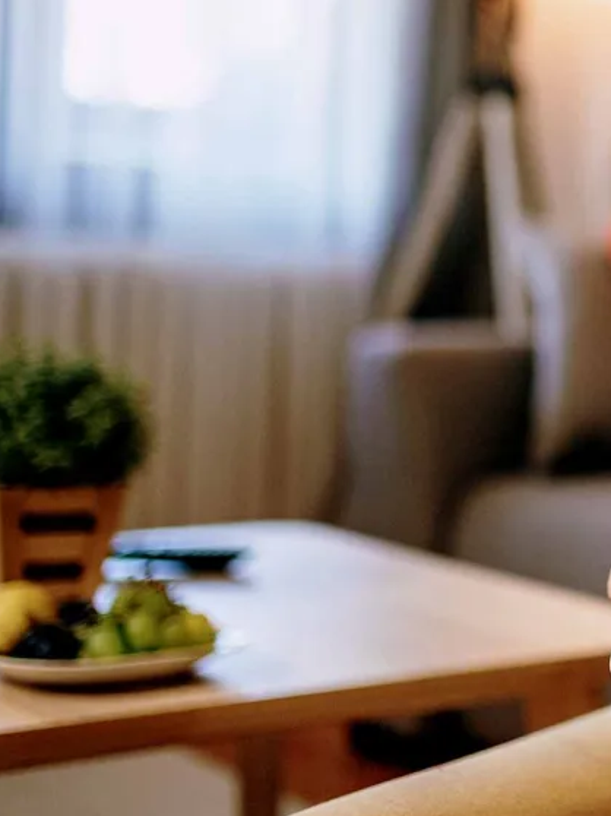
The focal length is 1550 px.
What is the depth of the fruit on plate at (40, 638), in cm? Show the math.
Edges: (10, 650), (80, 650)
Physical size ≈ 5.4 cm
Size in pixels = 80 - 10 = 70 px
Depth = focal length * physical size / size in pixels = 1550 * 5.4 / 70 = 119.6 cm
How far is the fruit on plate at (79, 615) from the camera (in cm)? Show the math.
Edges: (59, 616), (98, 611)
Physical size ≈ 3.2 cm
Size in pixels = sqrt((98 - 59)^2 + (616 - 611)^2) = 39 px
Depth = focal length * physical size / size in pixels = 1550 * 3.2 / 39 = 127.2 cm
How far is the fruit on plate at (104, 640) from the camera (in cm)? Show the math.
Edges: (81, 650), (127, 650)
Physical size ≈ 3.5 cm
Size in pixels = 127 - 81 = 46 px
Depth = focal length * physical size / size in pixels = 1550 * 3.5 / 46 = 117.9 cm
